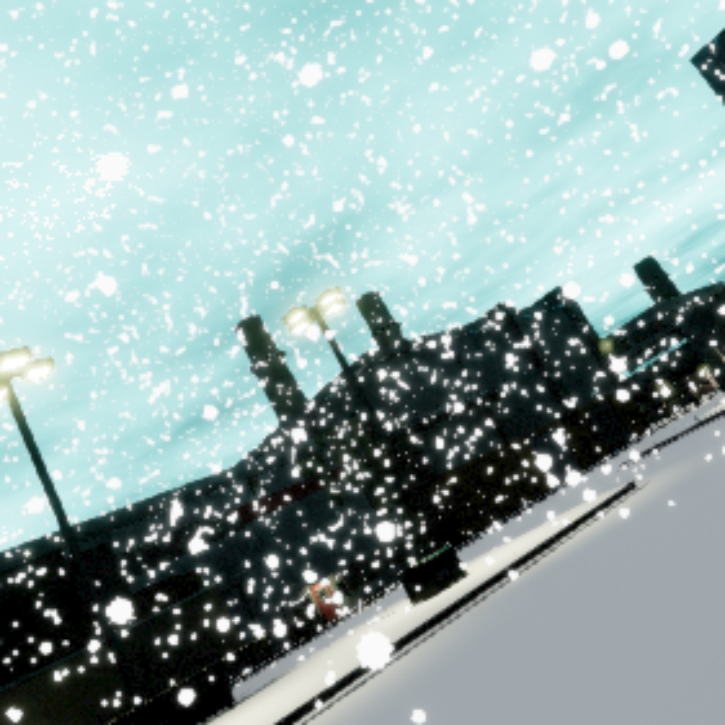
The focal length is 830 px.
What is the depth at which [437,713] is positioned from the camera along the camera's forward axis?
390 inches

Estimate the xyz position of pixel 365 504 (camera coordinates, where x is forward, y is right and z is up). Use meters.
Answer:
(56.64, 0.13, -9.57)

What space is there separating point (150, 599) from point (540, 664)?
88.6 ft

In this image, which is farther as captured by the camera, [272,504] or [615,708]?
[272,504]

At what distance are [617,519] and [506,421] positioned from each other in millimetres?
50993

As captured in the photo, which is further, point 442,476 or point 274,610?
point 442,476

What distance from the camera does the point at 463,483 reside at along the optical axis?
6371 centimetres

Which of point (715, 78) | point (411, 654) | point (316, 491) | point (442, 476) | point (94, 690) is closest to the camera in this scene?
point (411, 654)

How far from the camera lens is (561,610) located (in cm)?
1208

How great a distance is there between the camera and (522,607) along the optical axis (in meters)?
14.5

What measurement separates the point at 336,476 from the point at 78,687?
31.3 m

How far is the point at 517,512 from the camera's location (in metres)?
61.4

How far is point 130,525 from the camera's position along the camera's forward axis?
46182 mm

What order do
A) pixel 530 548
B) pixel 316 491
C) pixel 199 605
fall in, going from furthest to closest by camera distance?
1. pixel 316 491
2. pixel 199 605
3. pixel 530 548

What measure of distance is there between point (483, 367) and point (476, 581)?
5205 cm

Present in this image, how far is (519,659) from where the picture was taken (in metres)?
10.3

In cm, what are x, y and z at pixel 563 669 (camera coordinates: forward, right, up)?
(855, 203, -310)

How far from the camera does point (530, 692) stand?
8.39m

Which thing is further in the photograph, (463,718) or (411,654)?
(411,654)

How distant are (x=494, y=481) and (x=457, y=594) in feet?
152

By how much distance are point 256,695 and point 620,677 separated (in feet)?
65.0

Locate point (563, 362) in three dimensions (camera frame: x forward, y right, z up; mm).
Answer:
(80151, 19423, 79)

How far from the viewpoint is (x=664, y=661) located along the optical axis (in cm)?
691
